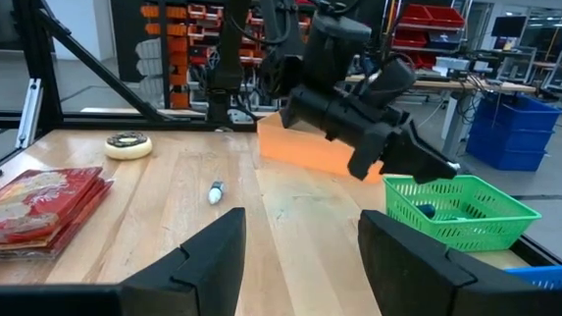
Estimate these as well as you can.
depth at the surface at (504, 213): 41.6 centimetres.
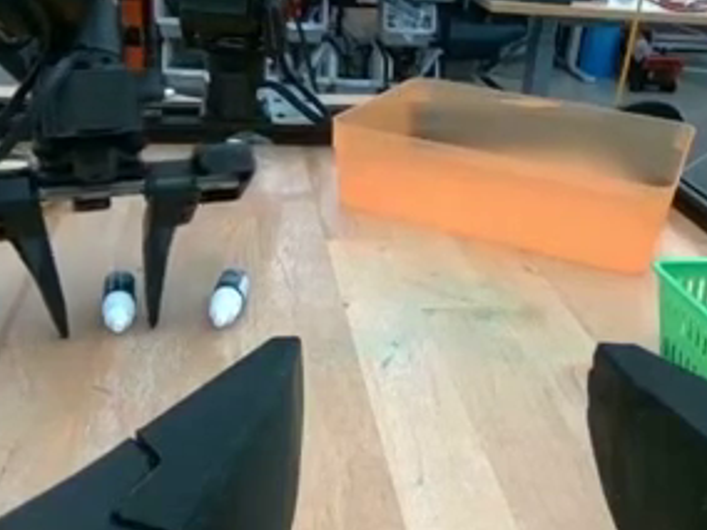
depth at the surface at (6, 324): 45.6 centimetres.
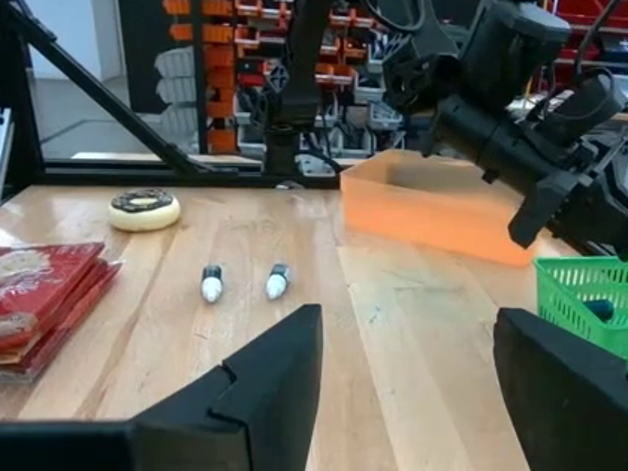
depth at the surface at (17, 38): 67.4 centimetres.
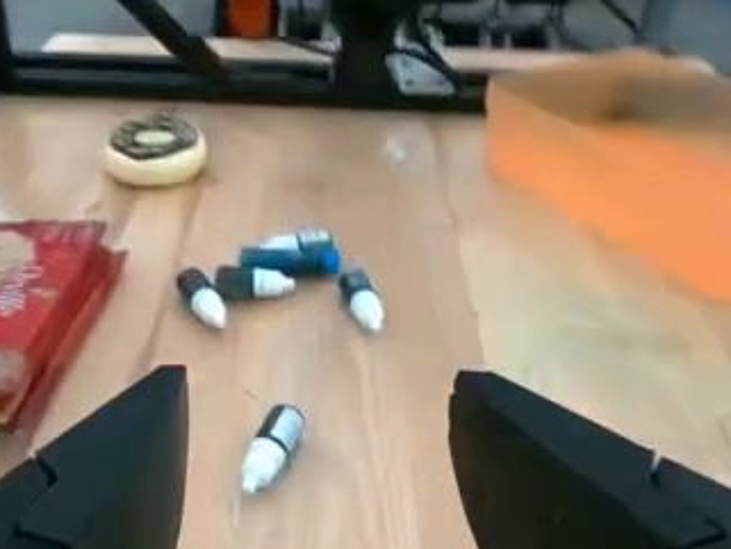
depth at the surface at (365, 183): 59.5 centimetres.
